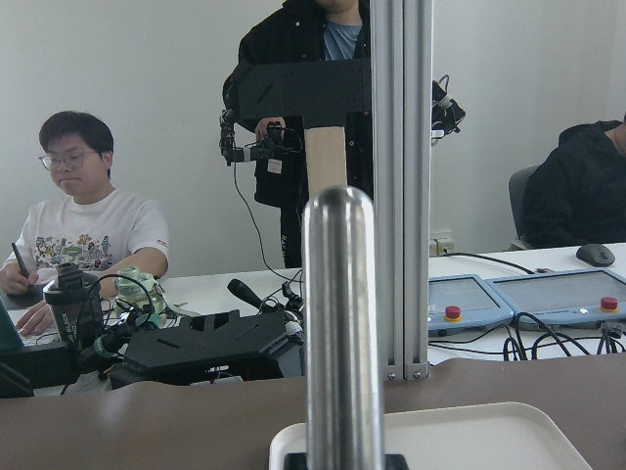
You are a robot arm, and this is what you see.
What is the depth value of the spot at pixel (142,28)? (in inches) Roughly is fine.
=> ~89 in
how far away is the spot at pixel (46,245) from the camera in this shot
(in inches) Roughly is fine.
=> ~58 in
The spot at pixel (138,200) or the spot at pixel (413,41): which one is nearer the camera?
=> the spot at pixel (413,41)
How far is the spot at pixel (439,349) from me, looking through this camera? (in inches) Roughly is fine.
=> ~33 in
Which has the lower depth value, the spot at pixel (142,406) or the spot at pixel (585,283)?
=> the spot at pixel (142,406)
